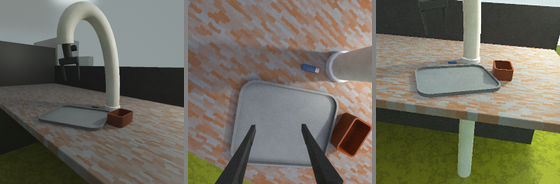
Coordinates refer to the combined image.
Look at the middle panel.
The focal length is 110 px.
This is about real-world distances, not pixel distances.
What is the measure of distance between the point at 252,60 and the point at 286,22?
0.445 ft

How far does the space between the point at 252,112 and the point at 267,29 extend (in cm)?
23.0

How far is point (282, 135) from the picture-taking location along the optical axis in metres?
0.34

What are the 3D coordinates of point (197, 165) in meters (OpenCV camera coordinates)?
(-0.813, 0.726, 1.111)

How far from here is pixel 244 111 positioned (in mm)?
316

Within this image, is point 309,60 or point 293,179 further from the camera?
point 293,179

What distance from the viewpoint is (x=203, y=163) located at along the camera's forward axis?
1.12 meters

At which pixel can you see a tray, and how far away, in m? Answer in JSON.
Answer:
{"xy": [283, 122], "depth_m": 0.338}

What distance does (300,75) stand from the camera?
1.080 feet

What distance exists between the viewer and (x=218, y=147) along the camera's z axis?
321mm

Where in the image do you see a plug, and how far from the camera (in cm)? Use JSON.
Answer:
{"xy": [309, 68], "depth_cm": 32.2}

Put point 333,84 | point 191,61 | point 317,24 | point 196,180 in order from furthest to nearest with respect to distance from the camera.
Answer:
point 196,180 → point 333,84 → point 317,24 → point 191,61

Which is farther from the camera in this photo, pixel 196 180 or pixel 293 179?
pixel 196 180

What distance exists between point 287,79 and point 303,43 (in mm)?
108

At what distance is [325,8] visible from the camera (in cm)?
31.4

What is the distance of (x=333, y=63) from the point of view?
12.32 inches

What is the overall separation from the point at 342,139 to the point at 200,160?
4.438 ft

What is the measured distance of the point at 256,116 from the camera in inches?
12.71

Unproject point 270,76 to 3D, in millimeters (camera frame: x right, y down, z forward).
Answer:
(-27, -43, 316)
